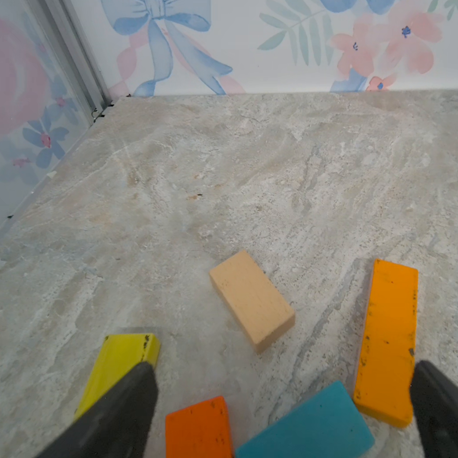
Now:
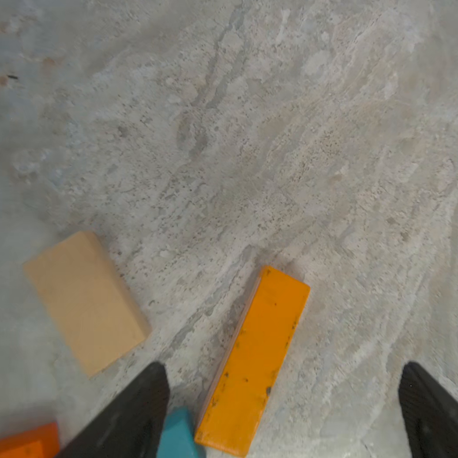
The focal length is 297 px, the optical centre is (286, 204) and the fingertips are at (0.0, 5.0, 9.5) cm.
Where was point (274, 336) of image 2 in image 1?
[400, 305]
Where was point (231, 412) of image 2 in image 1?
[382, 373]
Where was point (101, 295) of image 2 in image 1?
[260, 284]
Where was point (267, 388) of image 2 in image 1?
[410, 349]
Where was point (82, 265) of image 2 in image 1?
[245, 267]
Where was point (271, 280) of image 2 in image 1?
[382, 266]
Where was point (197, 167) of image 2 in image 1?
[307, 219]
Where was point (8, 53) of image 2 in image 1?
[198, 186]
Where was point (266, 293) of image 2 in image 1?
[380, 275]
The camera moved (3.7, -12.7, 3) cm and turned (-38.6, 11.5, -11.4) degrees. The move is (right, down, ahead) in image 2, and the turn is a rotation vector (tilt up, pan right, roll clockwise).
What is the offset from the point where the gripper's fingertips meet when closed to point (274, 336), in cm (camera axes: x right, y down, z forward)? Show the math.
Match in image 1: (400, 305)
Lens distortion: small
Without the rotation = (400, 305) rotated by (38.6, -11.5, 11.4) degrees = (332, 112)
Shift in y = 112 - 336 = -224 px
Pixels from centre = 112 - 204 = -92 px
Depth = (focal length * move down - pixels from centre * move ahead) / shift = (297 * (-12.7) - (-92) * 3) / (-224) = (-3771.9 - (-276)) / (-224) = -3495.9 / (-224) = 15.6 cm
Right of the camera ~ -0.6 cm
Down from the camera ~ 6.5 cm
From the fingertips = (right, down, depth) - fingertips = (-0.6, 6.5, 15.6) - (0.0, 5.0, 9.5) = (-0.6, 1.5, 6.1) cm
Between the fingers? no
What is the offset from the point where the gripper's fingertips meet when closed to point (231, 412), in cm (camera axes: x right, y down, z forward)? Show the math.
Match in image 1: (382, 373)
Lens distortion: small
Without the rotation = (382, 373) rotated by (38.6, -11.5, 11.4) degrees = (299, 163)
Shift in y = 163 - 412 = -249 px
Pixels from centre = 163 - 204 = -41 px
Depth = (focal length * move down - pixels from centre * move ahead) / shift = (297 * (-12.7) - (-41) * 3) / (-249) = (-3771.9 - (-123)) / (-249) = -3648.9 / (-249) = 14.7 cm
Right of the camera ~ -2.7 cm
Down from the camera ~ 9.7 cm
From the fingertips = (right, down, depth) - fingertips = (-2.7, 9.7, 14.7) - (0.0, 5.0, 9.5) = (-2.7, 4.7, 5.2) cm
Between the fingers? no
